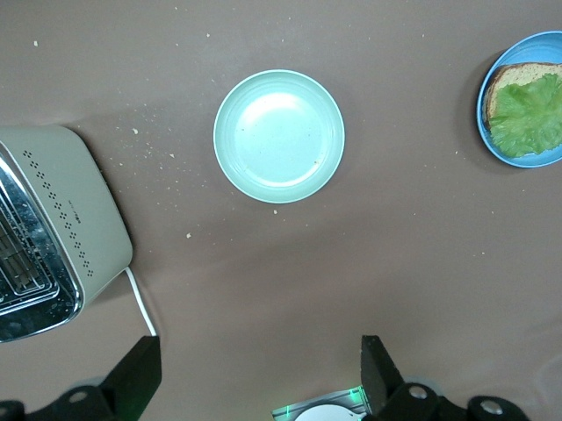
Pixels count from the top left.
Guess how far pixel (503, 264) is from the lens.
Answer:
About 605 millimeters.
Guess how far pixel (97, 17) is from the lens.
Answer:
About 479 millimeters.
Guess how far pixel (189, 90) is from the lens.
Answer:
About 510 millimeters.
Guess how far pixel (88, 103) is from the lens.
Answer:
About 508 millimeters.
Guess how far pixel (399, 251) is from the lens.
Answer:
About 590 millimeters.
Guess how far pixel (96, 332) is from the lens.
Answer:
About 608 millimeters.
